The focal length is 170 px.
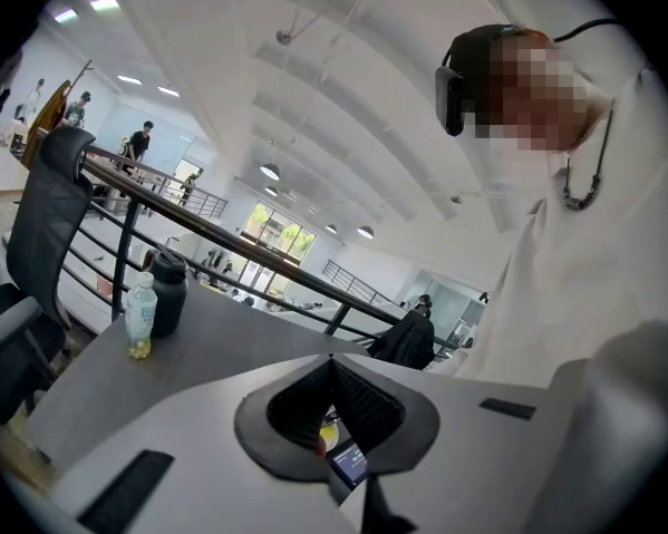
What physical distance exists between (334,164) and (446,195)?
8.056 ft

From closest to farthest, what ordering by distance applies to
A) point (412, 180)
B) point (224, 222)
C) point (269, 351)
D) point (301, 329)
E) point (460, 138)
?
1. point (269, 351)
2. point (301, 329)
3. point (460, 138)
4. point (412, 180)
5. point (224, 222)

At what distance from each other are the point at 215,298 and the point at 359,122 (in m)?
2.923

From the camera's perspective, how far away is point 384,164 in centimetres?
288.9

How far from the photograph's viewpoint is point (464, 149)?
1661 mm

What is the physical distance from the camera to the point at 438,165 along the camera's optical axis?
7.350ft

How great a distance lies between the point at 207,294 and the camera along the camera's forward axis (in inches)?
24.17

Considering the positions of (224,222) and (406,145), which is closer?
(406,145)

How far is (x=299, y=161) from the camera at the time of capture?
3.677 m

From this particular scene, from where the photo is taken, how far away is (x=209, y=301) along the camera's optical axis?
583 mm

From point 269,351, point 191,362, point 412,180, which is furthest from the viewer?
point 412,180

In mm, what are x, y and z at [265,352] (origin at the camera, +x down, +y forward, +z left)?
(309, 543, 246)

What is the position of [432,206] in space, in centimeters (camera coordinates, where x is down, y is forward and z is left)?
(-133.4, 329.9, -214.8)

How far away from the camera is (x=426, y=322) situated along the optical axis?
1199 mm

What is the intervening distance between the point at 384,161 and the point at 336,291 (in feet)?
9.539

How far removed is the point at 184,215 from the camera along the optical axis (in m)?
0.613

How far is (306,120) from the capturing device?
8.312 feet

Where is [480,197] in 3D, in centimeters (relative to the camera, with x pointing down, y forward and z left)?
(-118.2, 221.0, -245.3)

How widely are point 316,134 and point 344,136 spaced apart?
59.5 cm

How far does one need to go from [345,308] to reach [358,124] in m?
2.826

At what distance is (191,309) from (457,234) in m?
4.350

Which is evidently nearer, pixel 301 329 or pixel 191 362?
pixel 191 362

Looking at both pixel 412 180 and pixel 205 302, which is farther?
pixel 412 180
